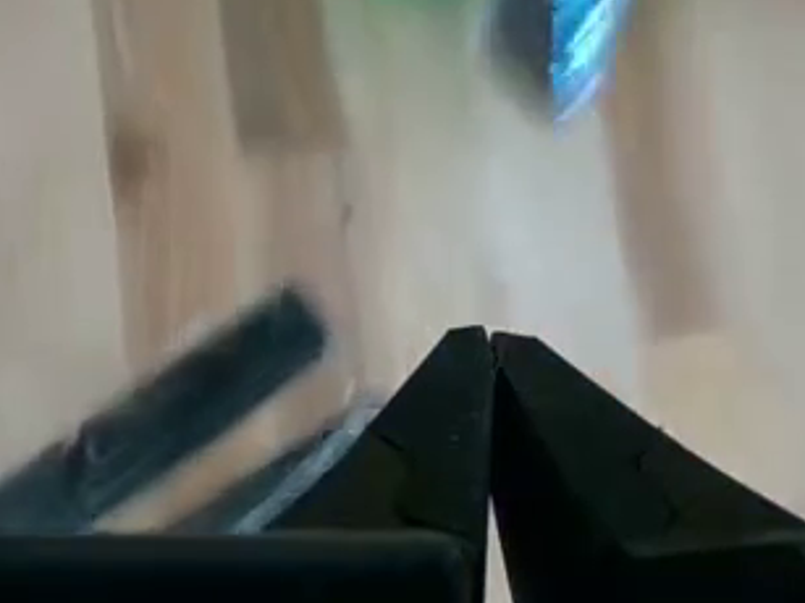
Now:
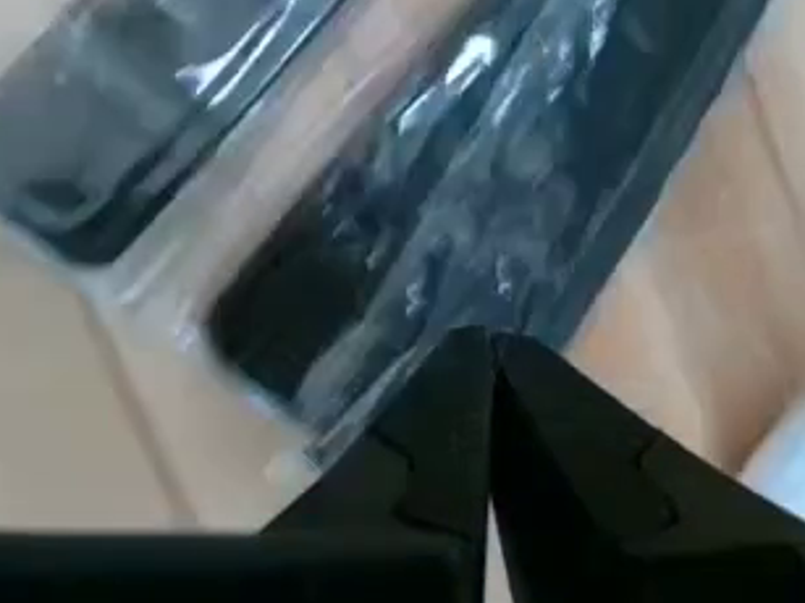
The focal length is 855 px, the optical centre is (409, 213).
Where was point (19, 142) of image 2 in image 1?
[2, 501]
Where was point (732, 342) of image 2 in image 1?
out of view
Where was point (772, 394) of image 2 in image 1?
out of view
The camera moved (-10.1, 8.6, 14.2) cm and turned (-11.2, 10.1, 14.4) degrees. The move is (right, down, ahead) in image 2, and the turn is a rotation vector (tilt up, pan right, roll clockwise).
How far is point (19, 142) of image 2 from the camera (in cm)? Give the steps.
Match in image 1: (2, 501)
Lens distortion: small
Corrected for the turn = (2, 501) rotated by (11.2, -10.1, -14.4) degrees = (-98, 457)
Parallax in y = 457 - 142 = 315 px
Pixels from centre = 457 - 213 = 244 px
Depth = (focal length * move down - pixels from centre * move ahead) / parallax = (855 * 8.6 - 244 * 14.2) / 315 = (7353 - 3464.8) / 315 = 3888.2 / 315 = 12.3 cm
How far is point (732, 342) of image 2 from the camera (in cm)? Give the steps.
Match in image 1: out of view, so can't triangulate
Depth: about 15.7 cm
